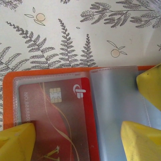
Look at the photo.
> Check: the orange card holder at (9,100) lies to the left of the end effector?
yes
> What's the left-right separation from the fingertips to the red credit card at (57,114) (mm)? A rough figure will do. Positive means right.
-15
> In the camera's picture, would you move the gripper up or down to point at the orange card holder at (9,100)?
up
